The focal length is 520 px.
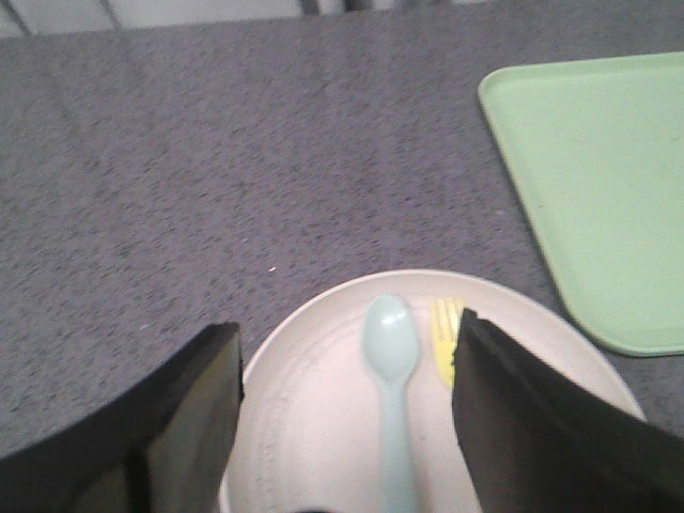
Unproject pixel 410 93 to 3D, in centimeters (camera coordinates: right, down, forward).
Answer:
(5.9, -12.0, 45.4)

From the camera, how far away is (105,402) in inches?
11.58

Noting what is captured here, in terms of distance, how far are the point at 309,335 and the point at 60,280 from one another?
0.177 m

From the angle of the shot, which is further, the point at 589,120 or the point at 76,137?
the point at 76,137

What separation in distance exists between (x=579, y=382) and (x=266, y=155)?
26.9 cm

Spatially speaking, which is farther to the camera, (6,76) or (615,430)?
(6,76)

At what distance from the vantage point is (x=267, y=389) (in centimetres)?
28.1

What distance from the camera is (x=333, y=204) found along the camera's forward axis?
14.86 inches

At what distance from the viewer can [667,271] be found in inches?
12.63

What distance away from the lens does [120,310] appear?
1.088 feet

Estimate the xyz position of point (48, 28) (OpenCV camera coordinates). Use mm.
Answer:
(-307, -213, 551)

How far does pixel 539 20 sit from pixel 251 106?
0.962 ft

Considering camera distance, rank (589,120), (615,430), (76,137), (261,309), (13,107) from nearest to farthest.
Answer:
(615,430), (261,309), (589,120), (76,137), (13,107)

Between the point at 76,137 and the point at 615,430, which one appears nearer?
the point at 615,430

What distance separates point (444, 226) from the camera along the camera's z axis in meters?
0.358

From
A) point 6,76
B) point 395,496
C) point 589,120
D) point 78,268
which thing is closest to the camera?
point 395,496

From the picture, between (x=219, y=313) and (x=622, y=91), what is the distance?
362 mm

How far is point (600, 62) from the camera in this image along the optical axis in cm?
44.4

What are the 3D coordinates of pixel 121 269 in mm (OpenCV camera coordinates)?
(-148, 25, 352)

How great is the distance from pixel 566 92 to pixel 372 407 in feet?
1.013

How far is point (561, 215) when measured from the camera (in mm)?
355

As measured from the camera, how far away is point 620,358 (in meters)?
0.291

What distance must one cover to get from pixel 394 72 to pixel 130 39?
10.88 inches
